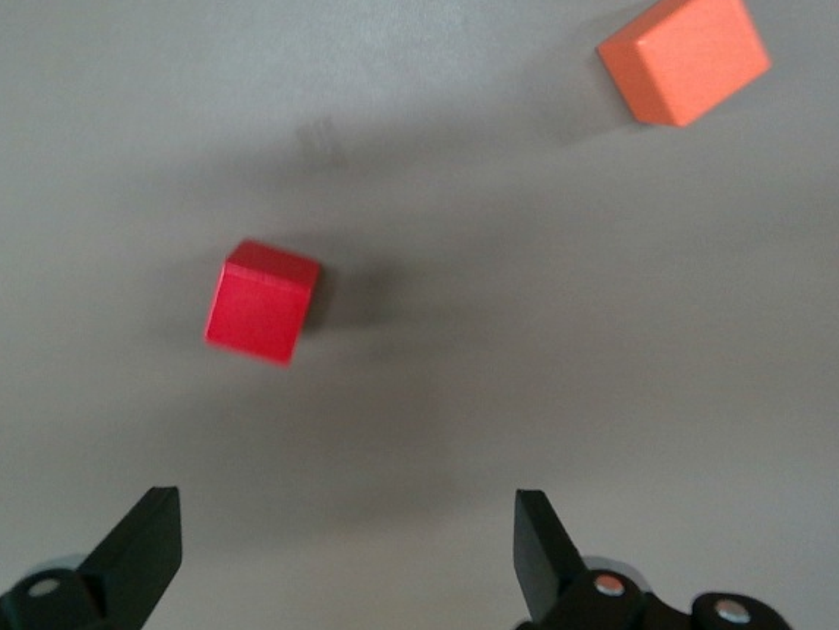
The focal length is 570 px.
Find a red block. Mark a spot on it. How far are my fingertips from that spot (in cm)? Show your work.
Where the fingertips would meet: pixel (349, 502), depth ≈ 16.4 cm
Red block: pixel (264, 299), depth ≈ 29.5 cm
Ahead = object depth - fingertip depth = 29.5 - 16.4 = 13.1 cm
Right of the fingertips ≈ -5.3 cm
Down from the fingertips ≈ -5.6 cm
Total distance = sqrt(ahead^2 + right^2 + down^2) = sqrt(13.1^2 + (-5.3)^2 + (-5.6)^2) = 15.2 cm
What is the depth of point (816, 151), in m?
0.33
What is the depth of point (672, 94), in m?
0.27
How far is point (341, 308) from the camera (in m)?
0.35
